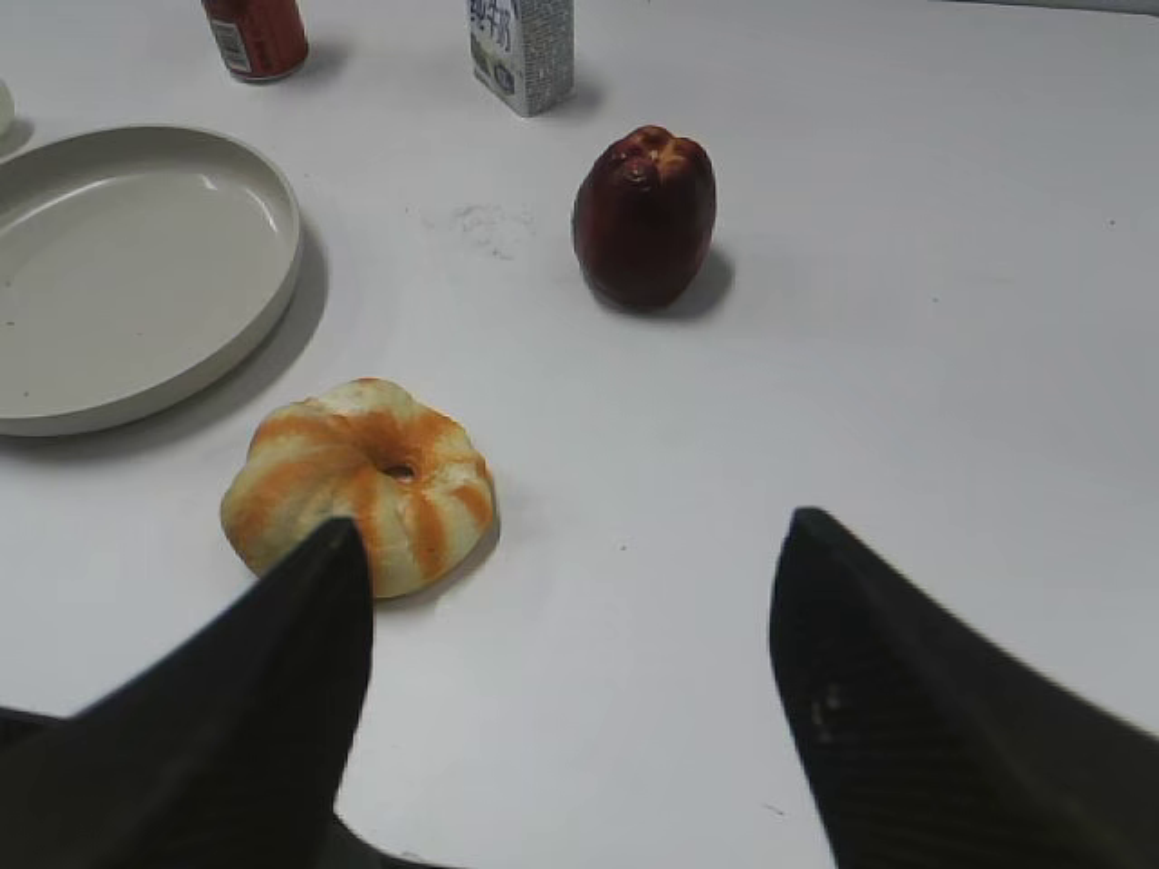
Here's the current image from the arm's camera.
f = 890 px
<question>What's the grasp width for the apple seen at (645, 200)? (Unit: millimetres) Just the number.</question>
<answer>68</answer>
<question>Which is further off, the plate seen at (151, 239) or the apple seen at (645, 200)?</question>
<answer>plate</answer>
